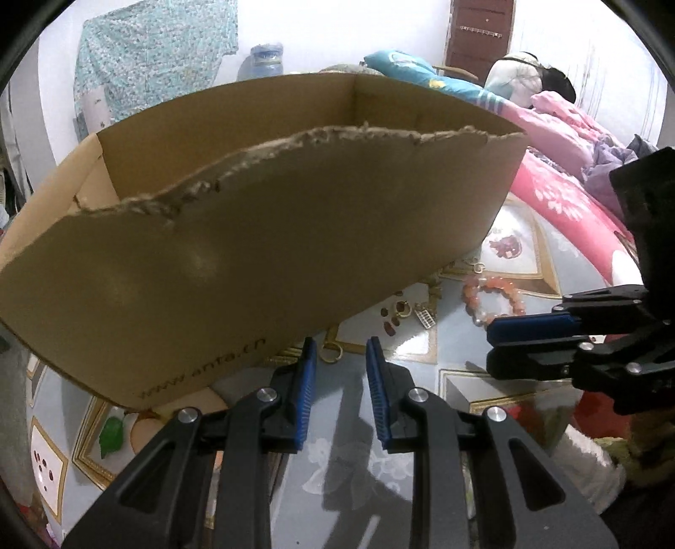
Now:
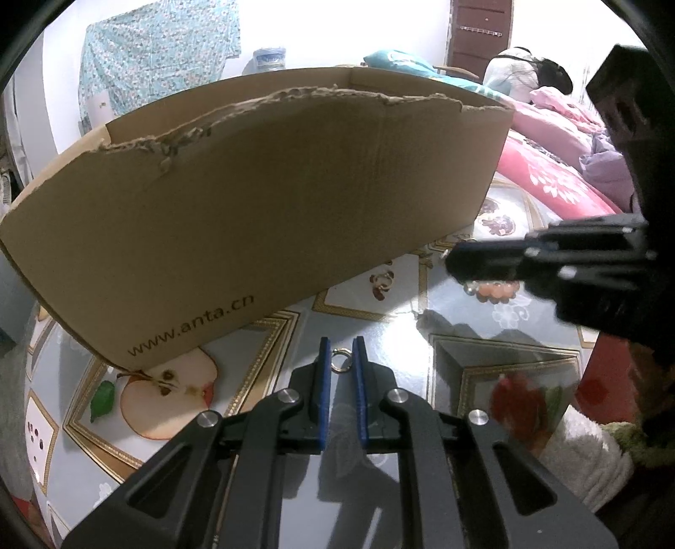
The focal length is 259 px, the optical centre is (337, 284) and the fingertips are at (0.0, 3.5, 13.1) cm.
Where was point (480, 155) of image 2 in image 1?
[495, 182]
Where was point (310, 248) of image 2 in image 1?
[322, 293]
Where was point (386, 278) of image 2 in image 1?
[396, 311]
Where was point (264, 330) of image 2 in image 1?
[275, 368]
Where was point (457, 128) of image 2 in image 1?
[478, 159]
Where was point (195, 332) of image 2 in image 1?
[205, 375]
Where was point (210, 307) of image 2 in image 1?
[221, 353]
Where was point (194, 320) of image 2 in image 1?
[205, 365]
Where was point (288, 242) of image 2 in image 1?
[301, 290]
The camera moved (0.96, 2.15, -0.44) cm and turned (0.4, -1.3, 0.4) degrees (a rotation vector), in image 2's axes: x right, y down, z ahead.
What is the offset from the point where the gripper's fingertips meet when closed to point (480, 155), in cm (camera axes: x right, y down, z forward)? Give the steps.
Match in image 1: (495, 182)
Lens distortion: too large to triangulate
Estimated depth ≈ 14.2 cm
Right of the camera ≈ 9.8 cm
Down from the camera ≈ -8.8 cm
From the fingertips = (right, down, depth) - fingertips = (9.8, -8.8, 14.2) - (0.0, 3.5, 13.1) = (9.8, -12.3, 1.1) cm
Between the fingers? no
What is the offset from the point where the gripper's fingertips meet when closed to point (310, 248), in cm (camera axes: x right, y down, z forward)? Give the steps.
Match in image 1: (322, 293)
Lens distortion: small
Corrected for the turn = (322, 293) rotated by (-0.4, 1.3, -0.4) degrees = (328, 295)
Disparity in y = 295 - 248 = 47 px
Pixels from centre = 295 - 284 = 11 px
Depth = (focal length × move down - pixels from centre × move ahead) / disparity = (259 × 2.15 - 11 × (-0.44)) / 47 = (556.85 - (-4.84)) / 47 = 561.69 / 47 = 12.0 cm
Right of the camera = (x - centre x) × depth / focal length = (310 - 337) × 12.0 / 259 = -1.3 cm
Down from the camera = (y - centre y) × depth / focal length = (248 - 284) × 12.0 / 259 = -1.7 cm
From the fingertips = (right, down, depth) - fingertips = (-1.3, -1.7, 12.0) - (0.0, 3.5, 13.1) = (-1.3, -5.2, -1.1) cm
Between the fingers? no
